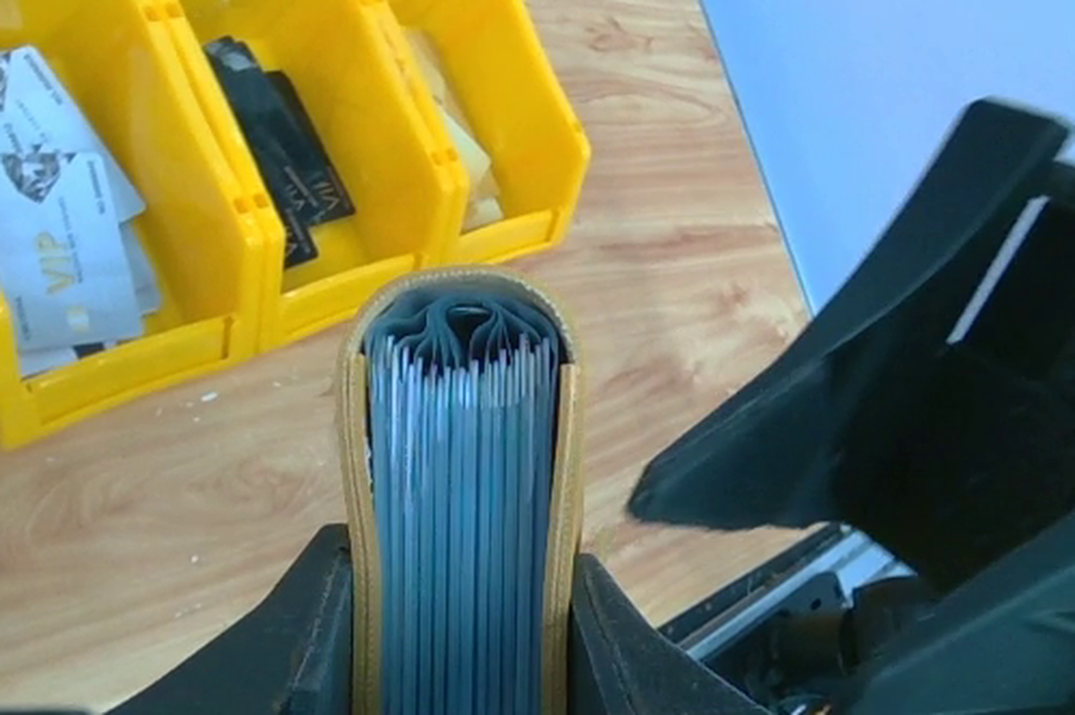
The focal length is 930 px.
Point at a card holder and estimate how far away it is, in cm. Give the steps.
Position in the image: (457, 388)
Opposite edges: (352, 537), (578, 537)
Span in pixels = 578 - 352 = 226 px
Real span ≈ 2.9 cm
Distance from the camera = focal length × real span / span in pixels = 930 × 2.9 / 226 = 11.9 cm
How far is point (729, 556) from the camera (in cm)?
68.2
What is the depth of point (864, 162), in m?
0.859
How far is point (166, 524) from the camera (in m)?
0.421
